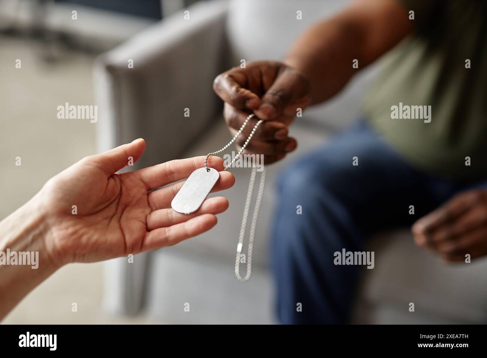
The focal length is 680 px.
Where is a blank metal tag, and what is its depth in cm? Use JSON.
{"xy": [194, 190], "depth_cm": 58.1}
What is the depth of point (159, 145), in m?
0.857
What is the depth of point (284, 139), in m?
0.608
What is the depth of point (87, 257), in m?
0.592
